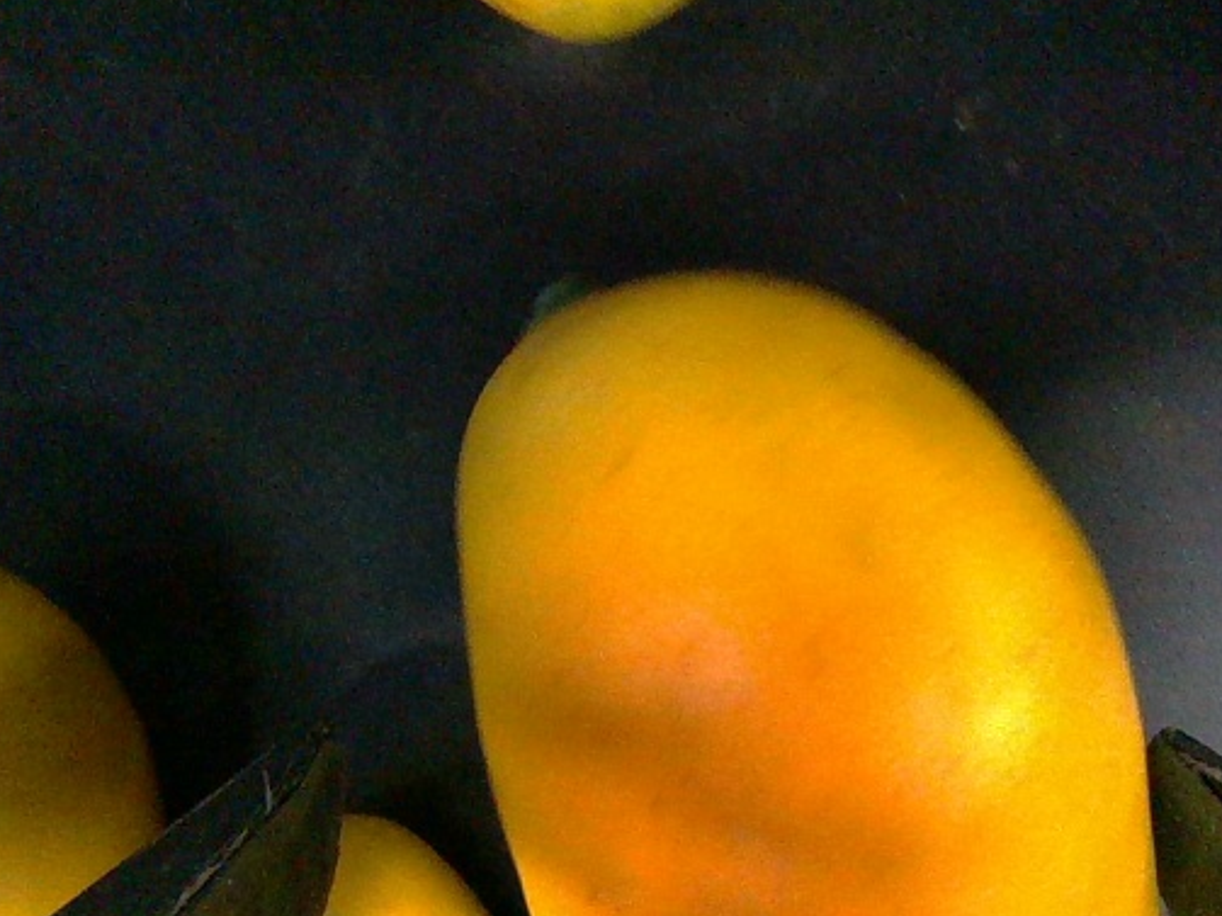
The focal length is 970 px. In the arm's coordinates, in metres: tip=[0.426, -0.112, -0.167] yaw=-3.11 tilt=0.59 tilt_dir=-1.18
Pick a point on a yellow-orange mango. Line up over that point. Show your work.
Yellow-orange mango: pixel (807, 727)
Spot straight below the gripper: (737, 758)
Gap right in the picture: about 0.008 m
Gap up in the picture: about 0.008 m
Picture right, in the arm's axes = (cos(yaw), sin(yaw)) = (cos(-3.11), sin(-3.11)) = (-1.000, -0.032)
Picture up, in the arm's axes = (-sin(yaw), cos(yaw)) = (0.032, -1.000)
Move = gap right * picture right + gap up * picture up = 0.008 * (-1.000, -0.032) + 0.008 * (0.032, -1.000) = (-0.008, -0.008) m
Goal = tip + move = (0.426, -0.112) + (-0.008, -0.008) = (0.418, -0.120) m
Distance to move = sqrt((-0.008)^2 + (-0.008)^2) = 0.011 m
Lined up already (within 0.02 m)? 0.011 < 0.02, so yes
